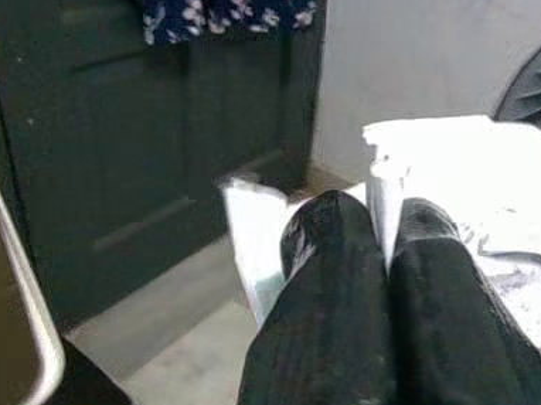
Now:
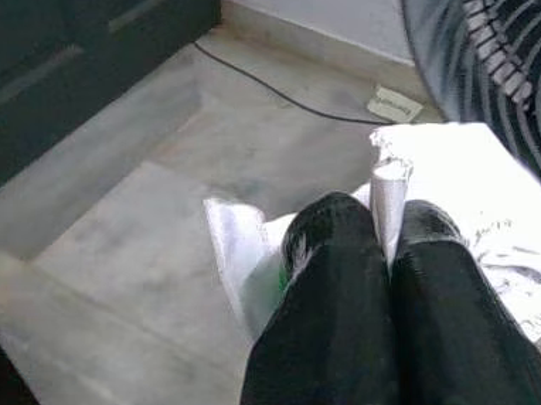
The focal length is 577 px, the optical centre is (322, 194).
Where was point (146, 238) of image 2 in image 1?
[226, 372]
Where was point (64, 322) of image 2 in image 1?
out of view
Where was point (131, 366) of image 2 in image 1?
out of view
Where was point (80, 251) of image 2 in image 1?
[166, 377]
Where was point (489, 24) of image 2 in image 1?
out of view
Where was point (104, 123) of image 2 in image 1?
[199, 265]
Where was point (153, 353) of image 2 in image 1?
out of view
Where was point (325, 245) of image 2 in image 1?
on the gripper
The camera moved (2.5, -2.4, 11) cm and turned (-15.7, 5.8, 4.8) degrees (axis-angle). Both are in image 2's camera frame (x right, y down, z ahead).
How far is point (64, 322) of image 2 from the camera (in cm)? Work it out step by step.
Match in image 1: out of view, so can't triangulate
Depth ≈ 84.4 cm
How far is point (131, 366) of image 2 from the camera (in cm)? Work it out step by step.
Match in image 1: out of view, so can't triangulate
Depth ≈ 81.4 cm
